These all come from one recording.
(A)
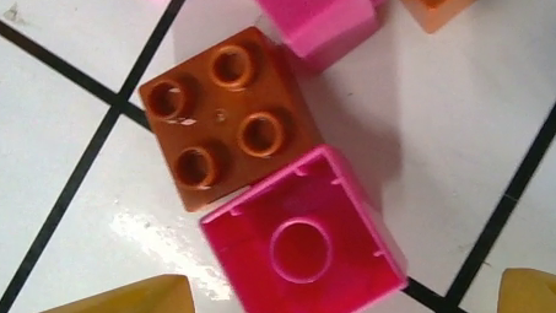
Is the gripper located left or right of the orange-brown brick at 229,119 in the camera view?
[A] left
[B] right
[B] right
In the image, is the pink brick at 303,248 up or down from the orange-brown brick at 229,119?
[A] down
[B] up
[A] down
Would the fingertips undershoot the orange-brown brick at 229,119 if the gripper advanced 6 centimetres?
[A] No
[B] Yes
[A] No
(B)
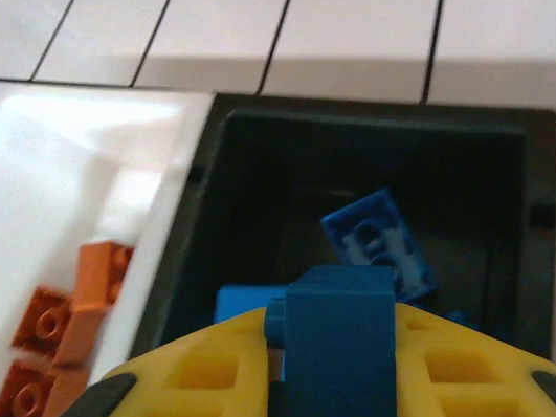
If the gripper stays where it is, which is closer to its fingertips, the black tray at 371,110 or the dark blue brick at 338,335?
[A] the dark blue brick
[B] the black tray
[A] the dark blue brick
